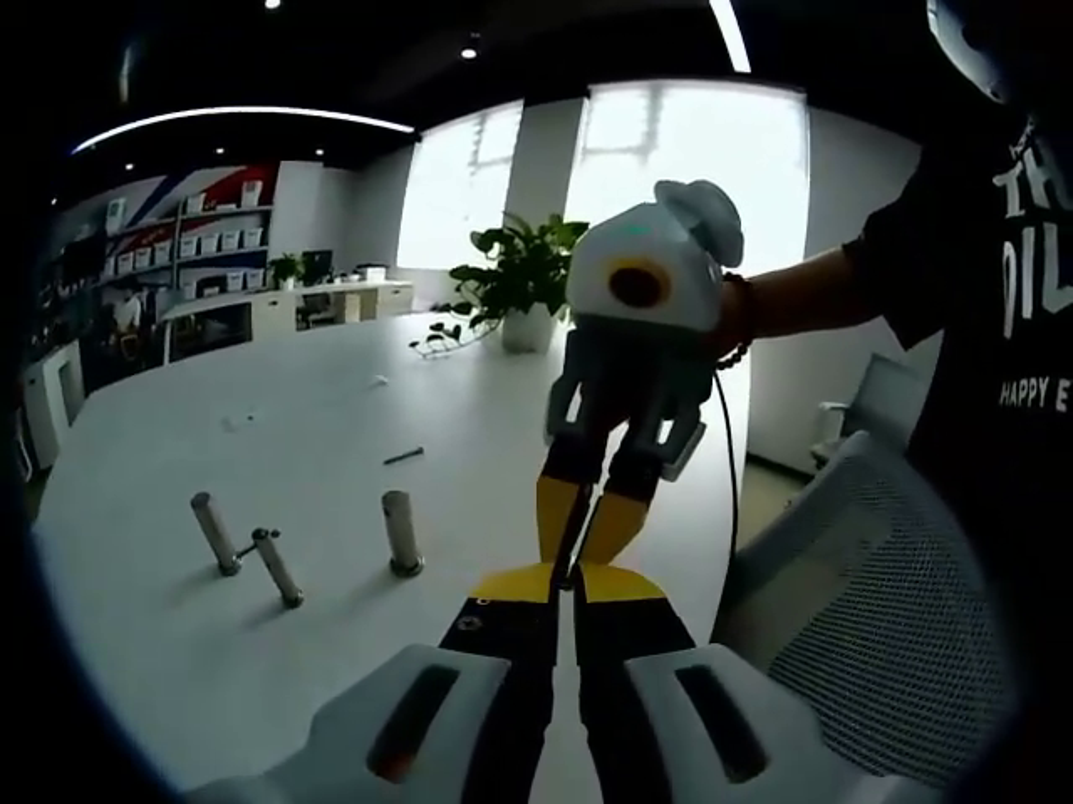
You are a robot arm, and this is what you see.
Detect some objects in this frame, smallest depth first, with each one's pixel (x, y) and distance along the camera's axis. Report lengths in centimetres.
1. metal cylinder: [287, 587], 15.9 cm
2. metal cylinder: [406, 560], 21.9 cm
3. green potted plant: [522, 292], 79.5 cm
4. green potted plant: [287, 268], 230.4 cm

